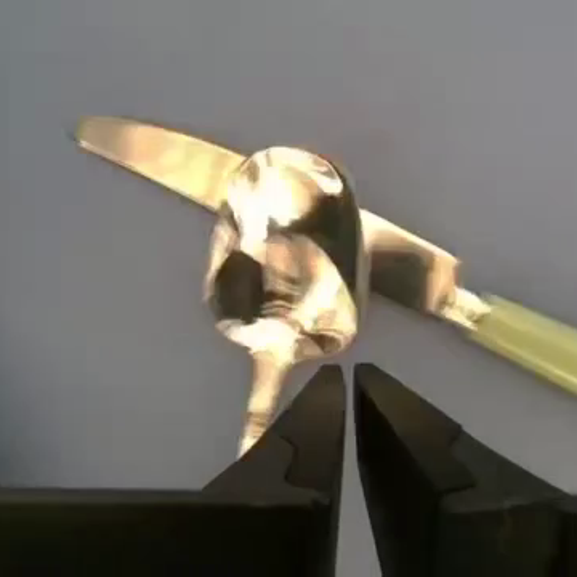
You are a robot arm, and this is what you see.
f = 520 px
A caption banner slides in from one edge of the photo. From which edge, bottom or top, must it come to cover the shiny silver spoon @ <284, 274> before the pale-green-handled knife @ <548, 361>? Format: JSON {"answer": "top"}
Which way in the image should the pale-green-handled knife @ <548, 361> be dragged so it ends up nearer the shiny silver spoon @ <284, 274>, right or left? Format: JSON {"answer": "left"}
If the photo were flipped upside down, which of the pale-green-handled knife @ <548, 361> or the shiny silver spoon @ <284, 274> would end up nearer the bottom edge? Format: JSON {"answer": "the shiny silver spoon"}
